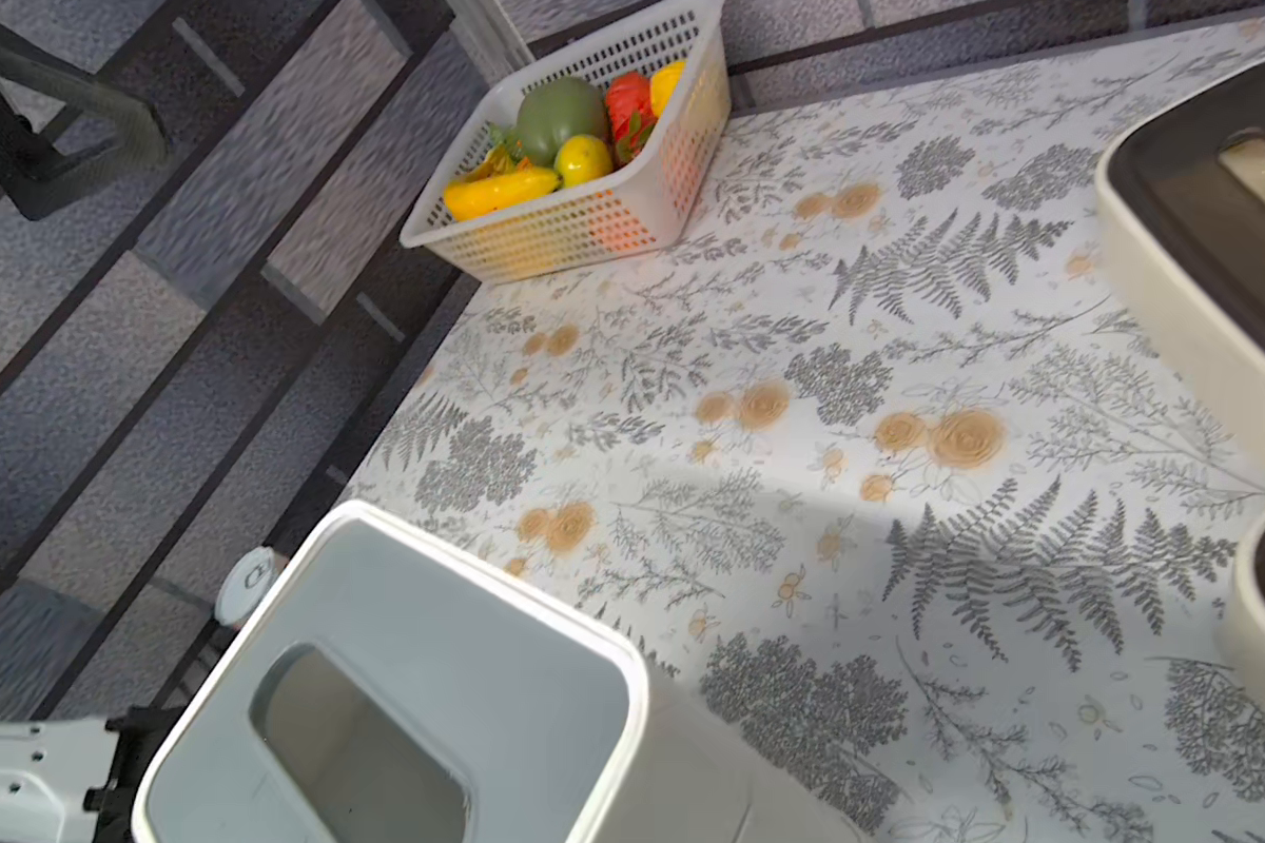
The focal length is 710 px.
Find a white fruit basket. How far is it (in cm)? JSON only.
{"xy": [624, 213], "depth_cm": 62.4}
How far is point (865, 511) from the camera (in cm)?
42.5
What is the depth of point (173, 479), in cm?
73.6
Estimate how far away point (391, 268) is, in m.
0.85
